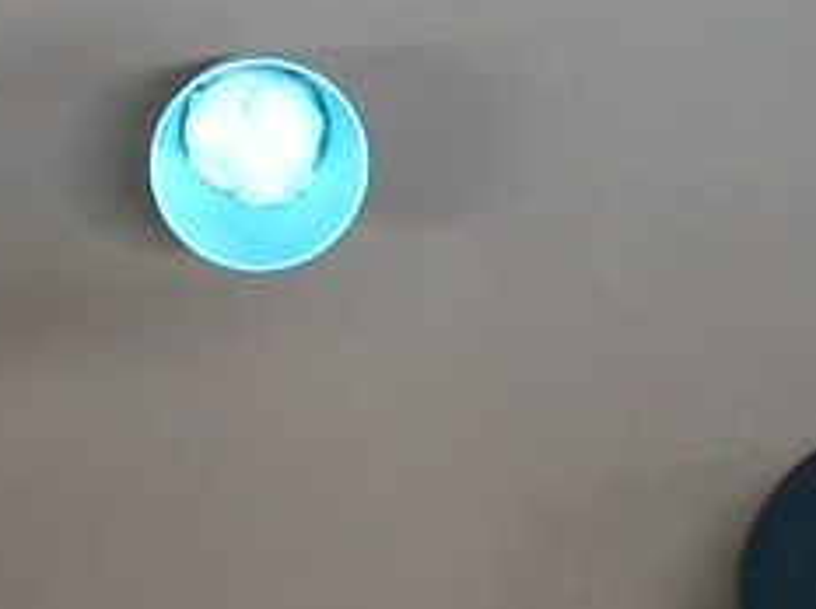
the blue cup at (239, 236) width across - 8.5 cm.
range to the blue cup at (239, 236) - 51.3 cm.
